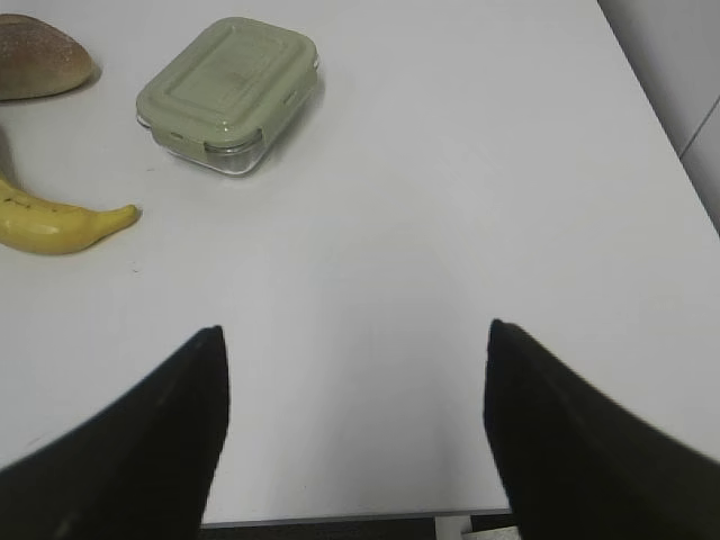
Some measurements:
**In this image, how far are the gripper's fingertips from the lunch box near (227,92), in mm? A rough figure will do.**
346 mm

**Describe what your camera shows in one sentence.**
My open dark gripper fingers are over a white tabletop, with a clear container with a green lid, a yellow banana and a brown bread-like item towards the upper left.

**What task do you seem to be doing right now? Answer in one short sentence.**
I seem to be getting ready to handle food or pack it into a container, but I'm not holding anything yet.

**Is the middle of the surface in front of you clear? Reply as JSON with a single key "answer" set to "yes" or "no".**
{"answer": "yes"}

